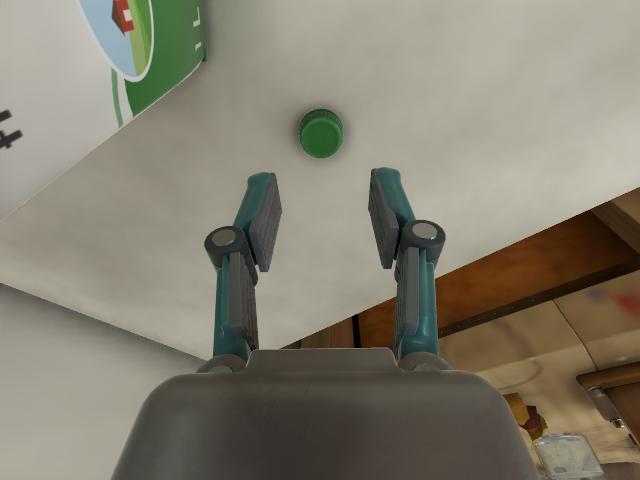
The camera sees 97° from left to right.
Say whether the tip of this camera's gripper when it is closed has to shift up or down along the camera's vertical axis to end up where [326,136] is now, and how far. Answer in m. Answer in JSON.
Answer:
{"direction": "up", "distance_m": 0.045}

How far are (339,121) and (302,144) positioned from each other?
26 millimetres

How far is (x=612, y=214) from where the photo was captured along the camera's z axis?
321mm

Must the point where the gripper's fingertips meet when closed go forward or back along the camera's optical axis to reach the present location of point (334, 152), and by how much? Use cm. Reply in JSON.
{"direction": "forward", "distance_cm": 3.8}

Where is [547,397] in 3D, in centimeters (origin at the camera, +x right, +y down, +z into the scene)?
(25.8, 17.9, 32.2)

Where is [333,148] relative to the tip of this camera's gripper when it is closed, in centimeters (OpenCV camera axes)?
(0.6, -3.9, 3.6)

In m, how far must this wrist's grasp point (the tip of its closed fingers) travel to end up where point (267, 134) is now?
0.073

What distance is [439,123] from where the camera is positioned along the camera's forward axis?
0.171m

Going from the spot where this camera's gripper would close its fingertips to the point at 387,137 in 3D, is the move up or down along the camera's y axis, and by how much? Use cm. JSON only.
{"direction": "up", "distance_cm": 4.8}

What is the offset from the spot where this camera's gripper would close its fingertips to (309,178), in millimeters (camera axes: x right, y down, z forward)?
(-9, -27, 62)

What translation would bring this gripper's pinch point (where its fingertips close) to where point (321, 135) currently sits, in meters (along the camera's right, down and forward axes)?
(-0.001, -0.045, 0.030)

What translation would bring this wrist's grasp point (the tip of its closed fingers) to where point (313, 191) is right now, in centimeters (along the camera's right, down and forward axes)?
(-0.7, -1.9, 7.0)

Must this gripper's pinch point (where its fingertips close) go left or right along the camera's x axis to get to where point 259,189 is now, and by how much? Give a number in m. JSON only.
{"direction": "left", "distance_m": 0.029}

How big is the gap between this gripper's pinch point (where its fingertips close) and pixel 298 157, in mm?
66

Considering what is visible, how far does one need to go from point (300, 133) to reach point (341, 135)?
0.079ft

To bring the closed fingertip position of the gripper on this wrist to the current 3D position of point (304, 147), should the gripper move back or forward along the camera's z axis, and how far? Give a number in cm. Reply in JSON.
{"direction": "forward", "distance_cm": 3.5}

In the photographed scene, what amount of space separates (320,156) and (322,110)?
2.6 centimetres

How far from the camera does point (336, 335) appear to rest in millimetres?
495

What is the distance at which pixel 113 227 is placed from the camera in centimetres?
23.1

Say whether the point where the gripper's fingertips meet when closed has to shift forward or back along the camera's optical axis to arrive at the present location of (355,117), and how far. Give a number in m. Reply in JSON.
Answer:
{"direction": "forward", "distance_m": 0.034}
